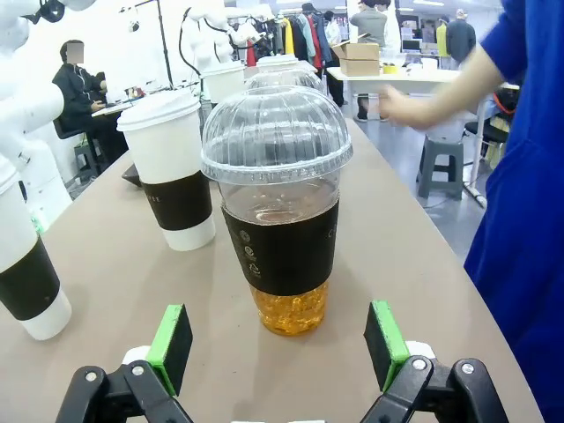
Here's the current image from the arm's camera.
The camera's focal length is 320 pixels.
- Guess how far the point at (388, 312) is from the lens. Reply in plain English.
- The point at (388, 312) lies at roughly 12.0 cm from the camera.
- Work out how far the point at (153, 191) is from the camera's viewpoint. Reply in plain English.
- In this image, the depth of the point at (153, 191) is roughly 31.2 cm.
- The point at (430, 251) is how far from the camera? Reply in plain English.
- In camera coordinates, the point at (430, 251) has a depth of 31.2 cm.
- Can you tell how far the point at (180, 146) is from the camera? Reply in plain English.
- The scene depth at the point at (180, 146) is 29.2 cm.
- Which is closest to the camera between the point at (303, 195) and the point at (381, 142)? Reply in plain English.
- Comparing the point at (303, 195) and the point at (381, 142), the smaller distance from the camera belongs to the point at (303, 195).
